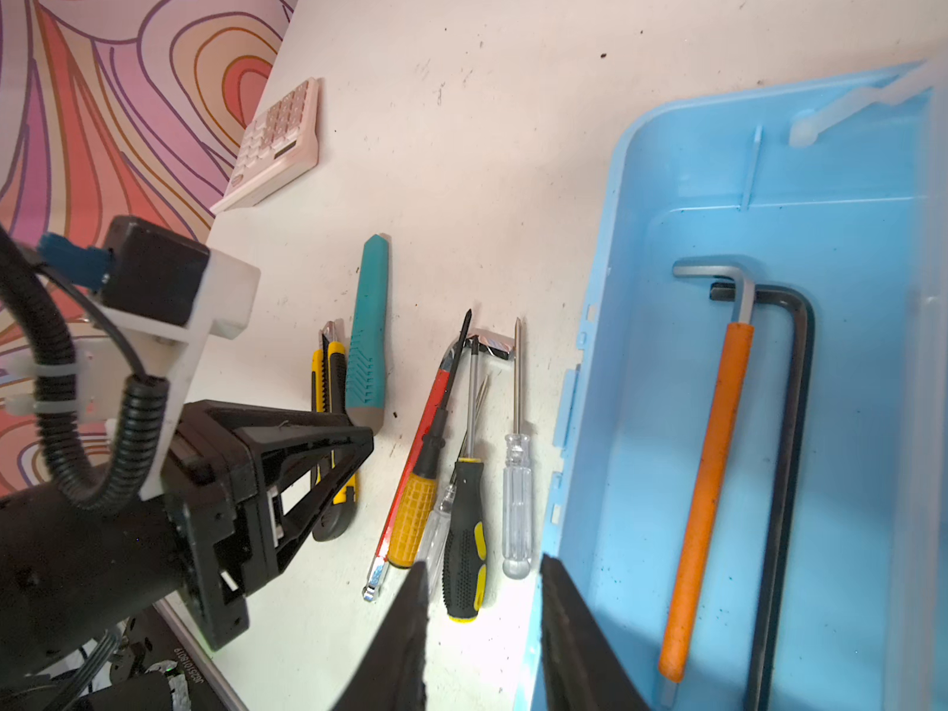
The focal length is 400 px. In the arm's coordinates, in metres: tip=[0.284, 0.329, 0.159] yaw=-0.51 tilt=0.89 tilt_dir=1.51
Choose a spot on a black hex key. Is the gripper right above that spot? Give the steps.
Black hex key: at (787, 493)
Going straight down, the gripper lands at: (578, 538)
Offset right in the picture ≈ 0.085 m
Offset up in the picture ≈ 0.016 m
Picture right, in the arm's axes = (cos(yaw), sin(yaw)) = (cos(-0.51), sin(-0.51)) = (0.873, -0.488)
Picture up, in the arm's axes = (-sin(yaw), cos(yaw)) = (0.488, 0.873)
Move = offset right * picture right + offset up * picture up = 0.085 * (0.873, -0.488) + 0.016 * (0.488, 0.873) = (0.082, -0.028) m
Target = tip + move = (0.284, 0.329) + (0.082, -0.028) = (0.366, 0.301) m
Length of the move = sqrt(0.082^2 + (-0.028)^2) = 0.087 m
Lined up (within 0.02 m)? 0.087 >= 0.02, so no
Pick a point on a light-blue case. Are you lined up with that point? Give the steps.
Light-blue case: at (621, 259)
Going straight down, the gripper lands at: (578, 538)
Offset right in the picture ≈ 0.031 m
Offset up in the picture ≈ 0.118 m
Picture right, in the arm's axes = (cos(yaw), sin(yaw)) = (cos(-0.51), sin(-0.51)) = (0.873, -0.488)
Picture up, in the arm's axes = (-sin(yaw), cos(yaw)) = (0.488, 0.873)
Move = offset right * picture right + offset up * picture up = 0.031 * (0.873, -0.488) + 0.118 * (0.488, 0.873) = (0.085, 0.088) m
Target = tip + move = (0.284, 0.329) + (0.085, 0.088) = (0.369, 0.417) m
Length of the move = sqrt(0.085^2 + 0.088^2) = 0.122 m
Lined up (within 0.02 m)? 0.122 >= 0.02, so no
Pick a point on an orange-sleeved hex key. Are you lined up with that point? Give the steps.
Orange-sleeved hex key: at (707, 481)
Going straight down, the gripper lands at: (578, 538)
Offset right in the picture ≈ 0.053 m
Offset up in the picture ≈ 0.022 m
Picture right, in the arm's axes = (cos(yaw), sin(yaw)) = (cos(-0.51), sin(-0.51)) = (0.873, -0.488)
Picture up, in the arm's axes = (-sin(yaw), cos(yaw)) = (0.488, 0.873)
Move = offset right * picture right + offset up * picture up = 0.053 * (0.873, -0.488) + 0.022 * (0.488, 0.873) = (0.057, -0.007) m
Target = tip + move = (0.284, 0.329) + (0.057, -0.007) = (0.341, 0.322) m
Length of the move = sqrt(0.057^2 + (-0.007)^2) = 0.057 m
Lined up (within 0.02 m)? 0.057 >= 0.02, so no
